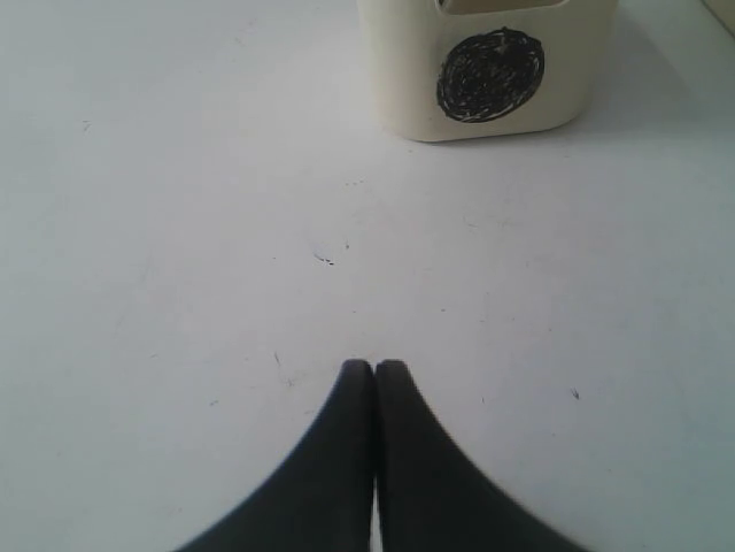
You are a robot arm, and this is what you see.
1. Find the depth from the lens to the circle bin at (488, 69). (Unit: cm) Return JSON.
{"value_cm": 34.8}
